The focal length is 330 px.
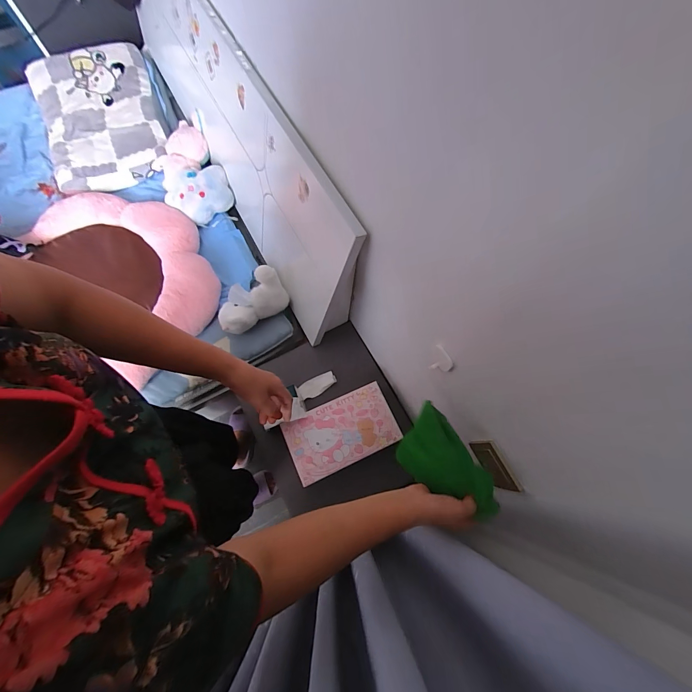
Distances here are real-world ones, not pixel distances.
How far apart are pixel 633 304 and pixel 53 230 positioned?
1.58m

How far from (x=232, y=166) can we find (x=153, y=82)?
0.72 metres

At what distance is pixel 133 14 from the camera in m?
1.39

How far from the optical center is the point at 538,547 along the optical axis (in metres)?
0.57

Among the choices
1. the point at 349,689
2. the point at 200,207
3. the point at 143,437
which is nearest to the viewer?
the point at 143,437

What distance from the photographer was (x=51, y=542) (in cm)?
18.1

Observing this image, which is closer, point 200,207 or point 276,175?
point 200,207

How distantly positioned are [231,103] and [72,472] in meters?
1.34

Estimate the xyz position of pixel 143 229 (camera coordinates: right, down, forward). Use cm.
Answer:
(-66.0, -38.0, 106.2)

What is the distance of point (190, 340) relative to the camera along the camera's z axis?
444 mm

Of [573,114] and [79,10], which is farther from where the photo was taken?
[79,10]

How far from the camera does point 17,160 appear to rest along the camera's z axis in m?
1.28

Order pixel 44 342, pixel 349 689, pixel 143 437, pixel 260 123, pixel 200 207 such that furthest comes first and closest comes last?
1. pixel 260 123
2. pixel 200 207
3. pixel 349 689
4. pixel 143 437
5. pixel 44 342

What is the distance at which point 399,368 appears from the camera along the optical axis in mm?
906

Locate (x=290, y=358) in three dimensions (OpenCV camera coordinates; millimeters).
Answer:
(-166, 36, 971)

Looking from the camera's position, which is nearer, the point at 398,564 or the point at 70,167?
the point at 398,564

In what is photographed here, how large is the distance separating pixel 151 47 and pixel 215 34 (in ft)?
3.56

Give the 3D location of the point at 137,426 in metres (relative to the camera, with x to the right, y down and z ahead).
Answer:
(-0.192, 0.074, 0.299)

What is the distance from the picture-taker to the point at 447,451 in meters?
0.53

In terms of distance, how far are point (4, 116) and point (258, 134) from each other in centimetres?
109.5

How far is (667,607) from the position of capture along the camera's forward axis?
0.35 meters

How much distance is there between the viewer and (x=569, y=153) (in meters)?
0.78

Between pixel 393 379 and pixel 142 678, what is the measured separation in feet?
2.58
